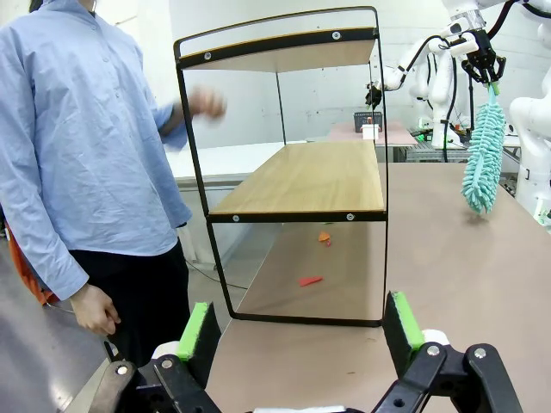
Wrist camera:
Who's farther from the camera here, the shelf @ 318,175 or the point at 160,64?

The point at 160,64.

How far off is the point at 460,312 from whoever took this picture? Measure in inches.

Roughly 14.1in.

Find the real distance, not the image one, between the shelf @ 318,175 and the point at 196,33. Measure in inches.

Roughly 77.6in.

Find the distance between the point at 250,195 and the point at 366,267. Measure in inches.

Roughly 9.2in.

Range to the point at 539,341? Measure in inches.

Roughly 10.7in.

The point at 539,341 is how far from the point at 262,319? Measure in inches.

Roughly 14.8in.

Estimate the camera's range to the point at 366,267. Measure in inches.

Roughly 19.7in.

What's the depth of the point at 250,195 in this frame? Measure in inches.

Roughly 15.6in.

